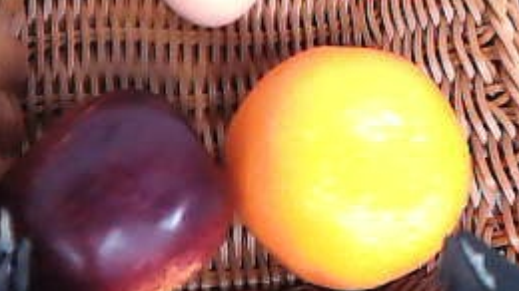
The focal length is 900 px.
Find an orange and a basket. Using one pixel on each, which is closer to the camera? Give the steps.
Orange: pixel (348, 156), depth ≈ 26.7 cm
Basket: pixel (38, 14), depth ≈ 31.7 cm
Depths: 26.7 < 31.7
Closer: orange
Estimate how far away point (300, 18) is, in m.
0.348
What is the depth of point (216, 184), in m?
0.261
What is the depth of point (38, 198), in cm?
24.7
